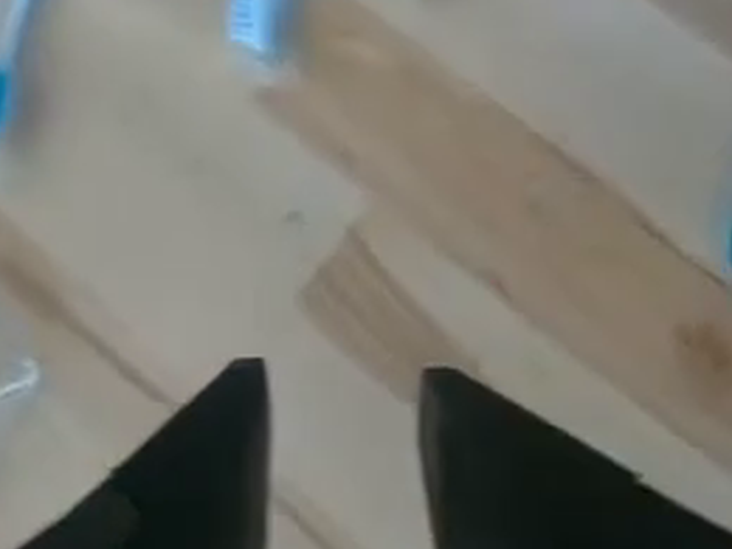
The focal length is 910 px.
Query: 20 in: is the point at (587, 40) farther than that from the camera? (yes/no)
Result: No.
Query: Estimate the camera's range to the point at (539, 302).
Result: Roughly 10.7 in.
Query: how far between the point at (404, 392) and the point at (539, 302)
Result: Somewhere around 2.0 in.
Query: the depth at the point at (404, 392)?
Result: I'd estimate 11.3 in.
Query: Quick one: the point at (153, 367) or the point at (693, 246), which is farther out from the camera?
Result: Looks like the point at (153, 367).
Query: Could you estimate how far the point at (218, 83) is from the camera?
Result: I'd say 11.4 in.
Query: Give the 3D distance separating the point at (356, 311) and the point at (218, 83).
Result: approx 3.4 in
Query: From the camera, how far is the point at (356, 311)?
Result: It's 11.3 in away.
